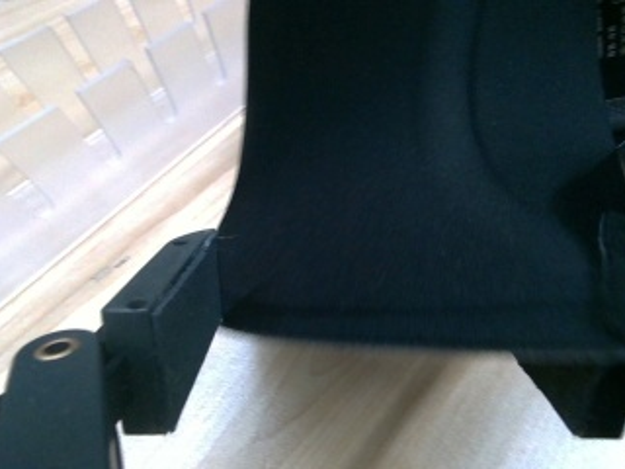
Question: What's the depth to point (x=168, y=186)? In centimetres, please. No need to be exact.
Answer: Roughly 24 cm

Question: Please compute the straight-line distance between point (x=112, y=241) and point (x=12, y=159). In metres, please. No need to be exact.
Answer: Roughly 0.06 m

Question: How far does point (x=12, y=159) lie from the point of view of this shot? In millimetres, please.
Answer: Roughly 170 mm

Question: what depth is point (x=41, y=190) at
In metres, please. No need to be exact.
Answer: Roughly 0.18 m

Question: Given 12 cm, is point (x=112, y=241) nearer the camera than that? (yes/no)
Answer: No

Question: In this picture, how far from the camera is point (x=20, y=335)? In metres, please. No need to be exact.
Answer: Roughly 0.19 m

